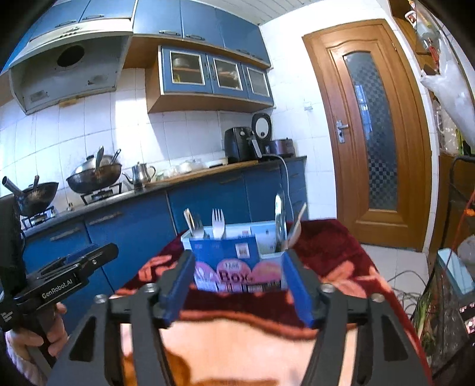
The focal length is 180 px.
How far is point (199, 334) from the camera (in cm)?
22.4
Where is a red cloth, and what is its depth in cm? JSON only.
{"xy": [325, 247], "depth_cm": 40.2}
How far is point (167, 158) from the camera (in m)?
1.223
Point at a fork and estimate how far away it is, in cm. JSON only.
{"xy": [218, 229], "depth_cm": 34.5}
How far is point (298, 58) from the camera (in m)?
1.180
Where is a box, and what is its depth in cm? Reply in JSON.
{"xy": [243, 262], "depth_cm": 29.6}
